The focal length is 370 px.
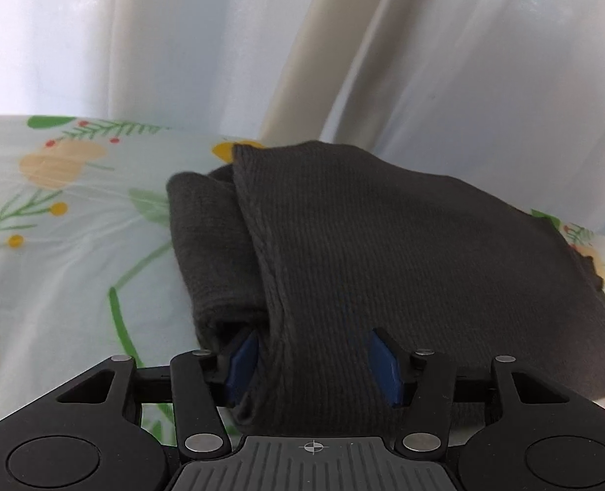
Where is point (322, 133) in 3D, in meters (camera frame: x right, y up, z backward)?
(0.022, 0.122, -0.393)

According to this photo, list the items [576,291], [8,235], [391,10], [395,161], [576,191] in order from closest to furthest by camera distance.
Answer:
[8,235]
[576,291]
[391,10]
[395,161]
[576,191]

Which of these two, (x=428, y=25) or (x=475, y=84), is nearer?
(x=428, y=25)

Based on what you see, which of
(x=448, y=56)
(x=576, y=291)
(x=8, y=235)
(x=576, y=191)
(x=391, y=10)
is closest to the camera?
(x=8, y=235)

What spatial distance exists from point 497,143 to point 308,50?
0.281 meters

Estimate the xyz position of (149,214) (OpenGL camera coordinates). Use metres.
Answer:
(-0.108, 0.022, -0.244)

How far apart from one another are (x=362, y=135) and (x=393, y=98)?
0.180ft

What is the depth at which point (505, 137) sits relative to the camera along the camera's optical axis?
1.374ft

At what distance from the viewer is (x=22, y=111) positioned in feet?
1.012

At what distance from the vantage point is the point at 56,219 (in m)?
0.214

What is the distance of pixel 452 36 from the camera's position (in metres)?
0.326

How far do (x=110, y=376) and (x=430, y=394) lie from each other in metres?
0.080

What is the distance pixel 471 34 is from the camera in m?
0.323

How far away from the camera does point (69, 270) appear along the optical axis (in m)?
0.192

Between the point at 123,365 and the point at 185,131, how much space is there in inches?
11.58

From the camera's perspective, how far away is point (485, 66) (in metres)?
0.351

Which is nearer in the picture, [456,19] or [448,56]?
[456,19]

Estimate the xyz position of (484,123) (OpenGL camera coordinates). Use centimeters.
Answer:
(22.7, 15.3, -40.5)

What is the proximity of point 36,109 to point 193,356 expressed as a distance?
390mm

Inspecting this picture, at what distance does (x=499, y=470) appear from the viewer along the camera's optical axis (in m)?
0.049

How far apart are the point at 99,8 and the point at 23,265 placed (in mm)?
253

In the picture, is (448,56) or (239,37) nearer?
(239,37)

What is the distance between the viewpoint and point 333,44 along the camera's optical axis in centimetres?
30.5
